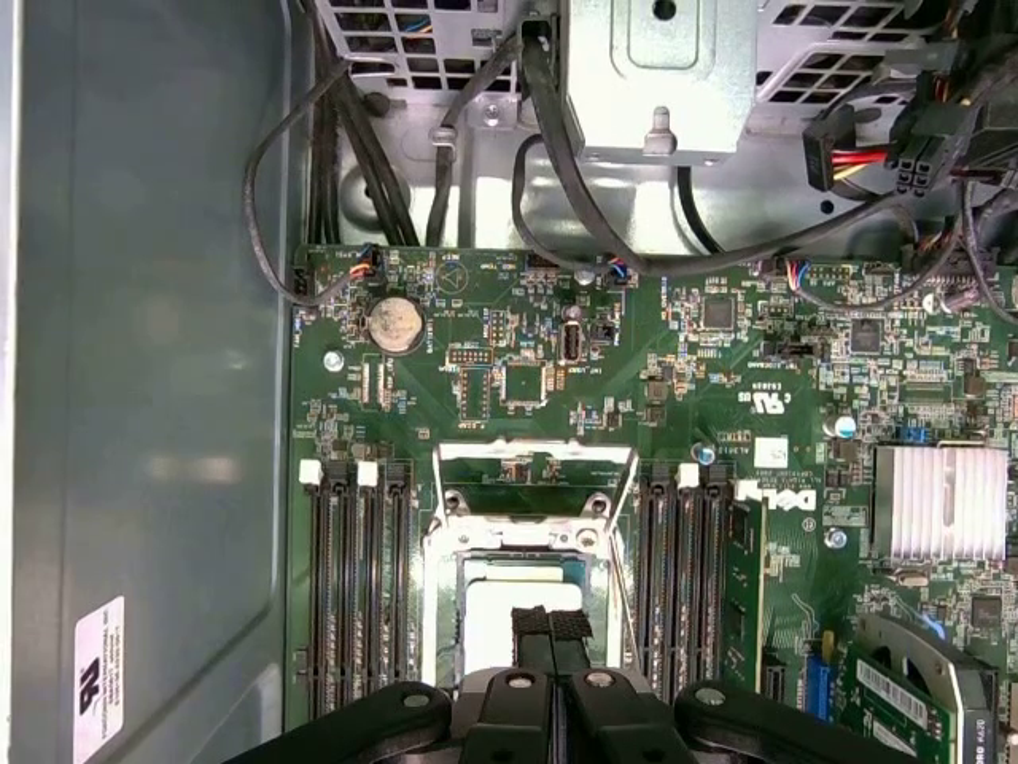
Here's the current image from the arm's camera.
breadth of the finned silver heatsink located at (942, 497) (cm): 4.8
